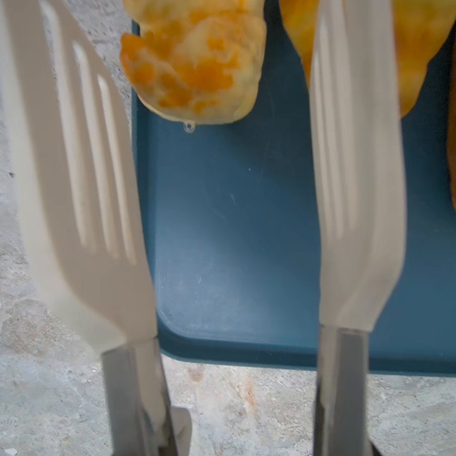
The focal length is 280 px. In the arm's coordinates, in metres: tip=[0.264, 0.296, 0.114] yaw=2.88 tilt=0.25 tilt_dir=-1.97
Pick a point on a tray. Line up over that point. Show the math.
Tray: pixel (225, 181)
Going straight down, the gripper lands at: (232, 305)
Offset right in the image ~ -0.004 m
Offset up in the image ~ 0.073 m
Image right, in the arm's axes = (cos(yaw), sin(yaw)) = (cos(2.88), sin(2.88)) = (-0.966, 0.259)
Image up, in the arm's axes = (-sin(yaw), cos(yaw)) = (-0.259, -0.966)
Move = offset right * image right + offset up * image up = -0.004 * (-0.966, 0.259) + 0.073 * (-0.259, -0.966) = (-0.015, -0.072) m
New position = tip + move = (0.264, 0.296) + (-0.015, -0.072) = (0.249, 0.224) m
Length of the move = sqrt((-0.015)**2 + (-0.072)**2) = 0.074 m
Lined up before the move (within 0.02 m)? 0.074 >= 0.02, so no
